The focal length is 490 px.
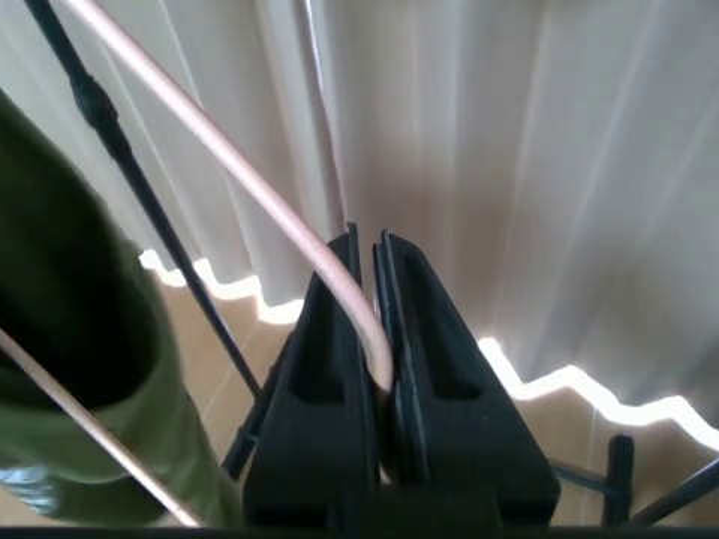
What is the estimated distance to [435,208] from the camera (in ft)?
2.907

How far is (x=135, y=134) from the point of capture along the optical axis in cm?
83.6

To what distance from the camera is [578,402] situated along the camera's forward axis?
42.61 inches

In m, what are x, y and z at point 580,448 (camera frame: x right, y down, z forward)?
(0.452, 0.368, 1.027)

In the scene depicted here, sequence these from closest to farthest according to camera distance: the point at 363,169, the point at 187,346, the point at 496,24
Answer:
the point at 496,24 → the point at 363,169 → the point at 187,346

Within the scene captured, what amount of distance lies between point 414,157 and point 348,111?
130 mm

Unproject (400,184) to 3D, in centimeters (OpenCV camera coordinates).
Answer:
(6.9, -14.6, 84.9)

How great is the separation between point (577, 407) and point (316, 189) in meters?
0.727

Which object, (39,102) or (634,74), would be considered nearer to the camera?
(634,74)

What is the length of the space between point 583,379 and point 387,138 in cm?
71.6

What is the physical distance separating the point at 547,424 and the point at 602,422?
0.111 m

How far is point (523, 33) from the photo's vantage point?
0.596 meters

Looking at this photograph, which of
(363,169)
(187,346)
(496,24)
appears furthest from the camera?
(187,346)

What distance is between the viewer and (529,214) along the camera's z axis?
0.847 meters

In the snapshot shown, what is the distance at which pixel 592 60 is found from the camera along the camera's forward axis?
609mm

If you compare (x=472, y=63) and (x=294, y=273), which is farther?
(x=294, y=273)

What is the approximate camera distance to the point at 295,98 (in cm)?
74.4

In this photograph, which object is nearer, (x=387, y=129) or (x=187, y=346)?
(x=387, y=129)

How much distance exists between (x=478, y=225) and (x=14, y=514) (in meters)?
1.206

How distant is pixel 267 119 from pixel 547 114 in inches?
16.49

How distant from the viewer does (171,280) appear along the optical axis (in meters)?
1.351

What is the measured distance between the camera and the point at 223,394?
45.70 inches

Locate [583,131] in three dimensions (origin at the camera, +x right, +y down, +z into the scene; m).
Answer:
(0.309, -0.192, 0.694)
